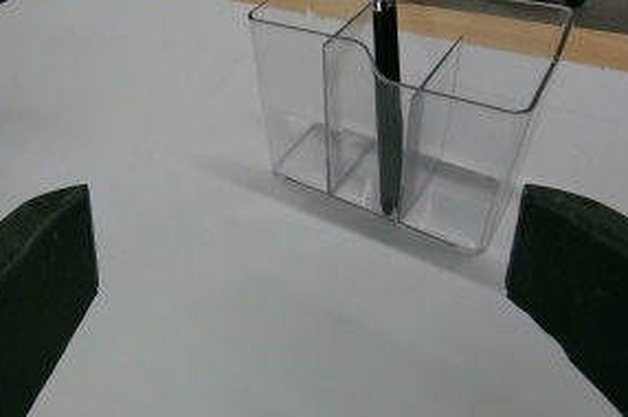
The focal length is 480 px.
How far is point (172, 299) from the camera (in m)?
0.234
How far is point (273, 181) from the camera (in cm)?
28.7
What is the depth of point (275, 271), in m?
0.239
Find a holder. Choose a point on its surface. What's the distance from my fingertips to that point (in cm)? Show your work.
Where the fingertips would meet: at (295, 203), depth ≈ 11.2 cm
Holder: at (479, 42), depth ≈ 22.4 cm
Ahead = object depth - fingertip depth = 22.4 - 11.2 = 11.2 cm
Right of the fingertips ≈ 9.6 cm
Down from the fingertips ≈ -6.9 cm
Distance = √(ahead² + right² + down²) = √(11.2² + 9.6² + (-6.9)²) = 16.3 cm
